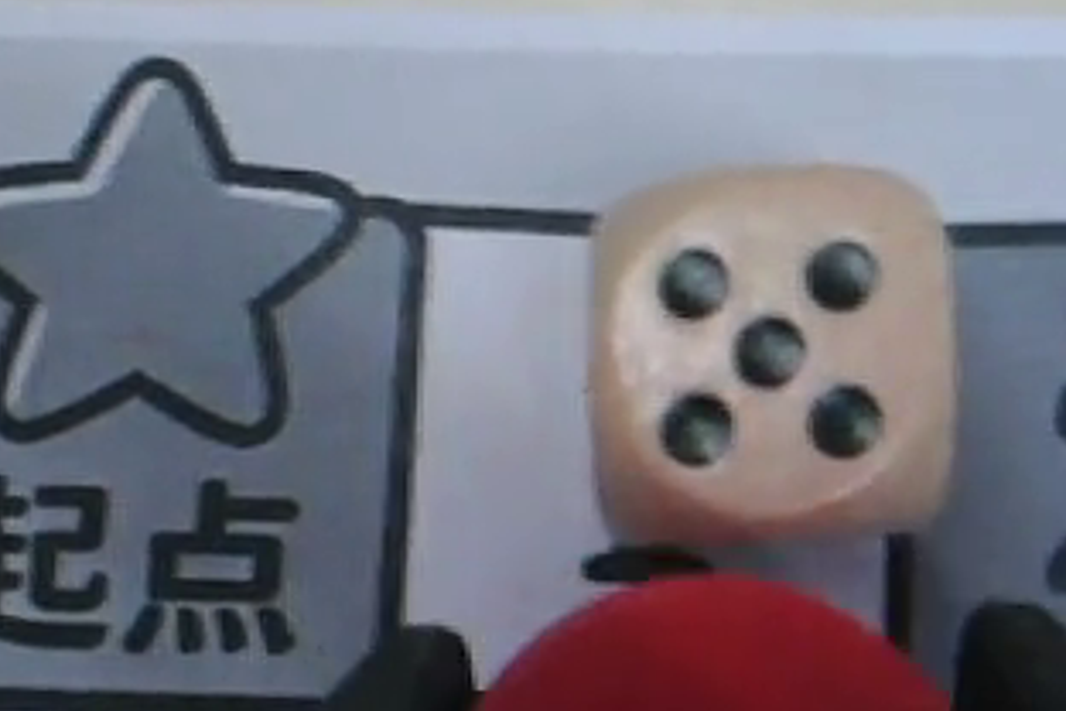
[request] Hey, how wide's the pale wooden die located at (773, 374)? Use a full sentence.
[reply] From the image, the width of the pale wooden die located at (773, 374) is estimated at 2.8 centimetres.
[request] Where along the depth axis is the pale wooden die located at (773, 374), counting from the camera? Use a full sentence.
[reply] The camera is separated from the pale wooden die located at (773, 374) by 13.1 centimetres.
